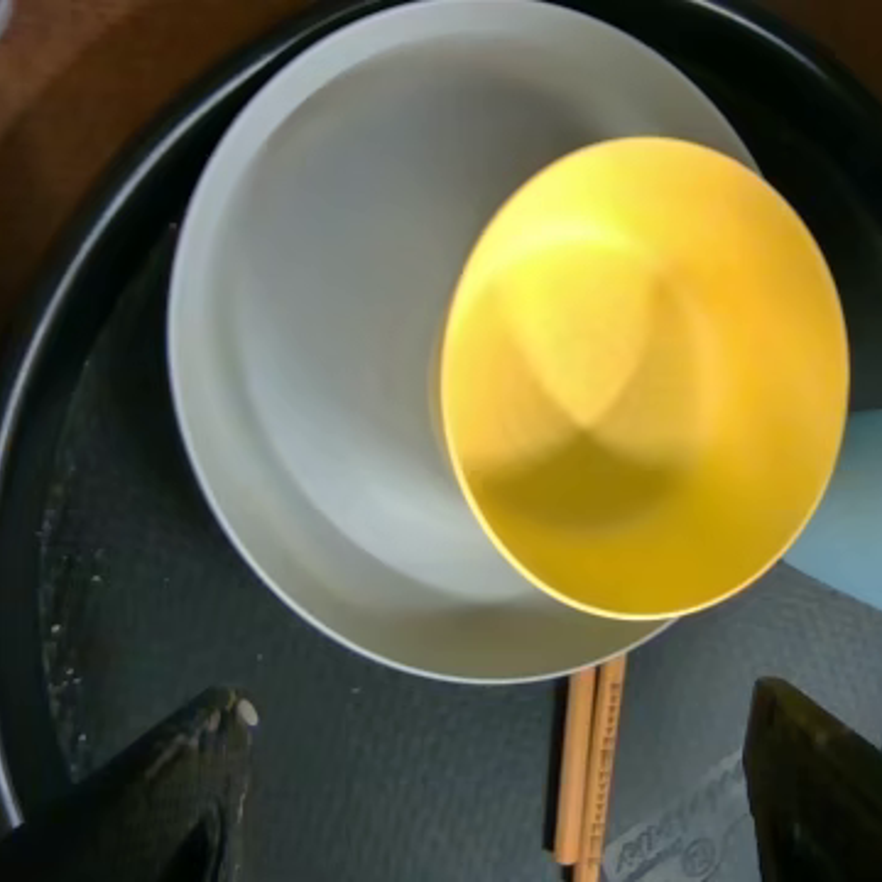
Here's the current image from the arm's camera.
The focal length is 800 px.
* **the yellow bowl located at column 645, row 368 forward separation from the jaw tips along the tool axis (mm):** 163
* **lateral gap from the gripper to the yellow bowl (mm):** right by 45
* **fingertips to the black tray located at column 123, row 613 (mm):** 147
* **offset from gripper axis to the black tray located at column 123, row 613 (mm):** left by 98; down by 57
